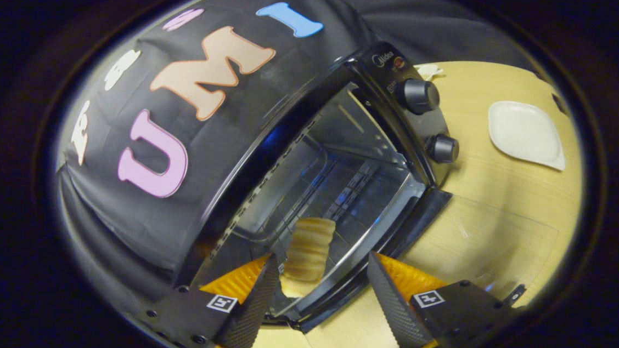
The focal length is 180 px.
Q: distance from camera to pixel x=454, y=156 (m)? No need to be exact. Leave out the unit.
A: 0.13
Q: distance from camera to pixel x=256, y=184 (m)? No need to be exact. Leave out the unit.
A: 0.09
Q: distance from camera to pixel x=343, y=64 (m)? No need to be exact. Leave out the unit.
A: 0.09
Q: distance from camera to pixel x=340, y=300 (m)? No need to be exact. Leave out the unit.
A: 0.14
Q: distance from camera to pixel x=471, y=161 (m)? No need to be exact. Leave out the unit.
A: 0.16
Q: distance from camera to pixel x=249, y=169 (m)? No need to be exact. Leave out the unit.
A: 0.09
